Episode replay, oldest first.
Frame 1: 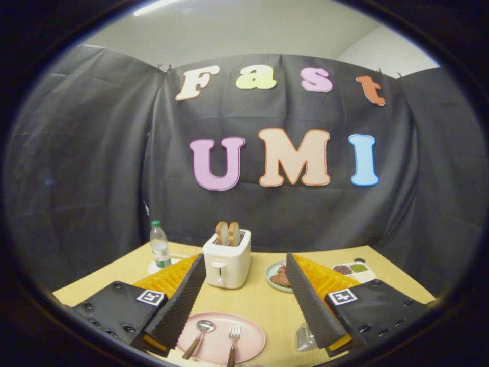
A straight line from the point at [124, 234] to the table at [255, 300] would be 811 millimetres long.
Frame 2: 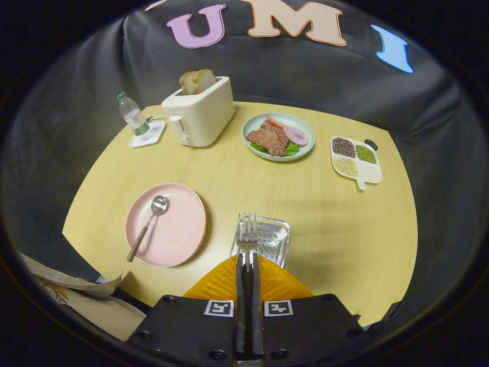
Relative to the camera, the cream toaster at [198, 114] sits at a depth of 352 millimetres.
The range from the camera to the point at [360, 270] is 241 millimetres.
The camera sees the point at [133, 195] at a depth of 387 millimetres.
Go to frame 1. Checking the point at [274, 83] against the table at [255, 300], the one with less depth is the table at [255, 300].
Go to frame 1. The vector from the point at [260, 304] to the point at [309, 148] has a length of 757 millimetres.
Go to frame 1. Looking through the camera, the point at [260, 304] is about 347 millimetres away.
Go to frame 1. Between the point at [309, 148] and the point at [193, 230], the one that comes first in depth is the point at [309, 148].
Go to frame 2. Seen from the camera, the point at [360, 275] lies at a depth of 234 millimetres.
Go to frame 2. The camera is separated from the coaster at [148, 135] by 508 millimetres.
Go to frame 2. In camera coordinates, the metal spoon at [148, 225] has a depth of 311 millimetres.
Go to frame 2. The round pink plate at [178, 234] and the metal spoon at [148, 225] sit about 72 millimetres from each other.
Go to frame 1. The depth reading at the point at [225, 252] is 418 millimetres.
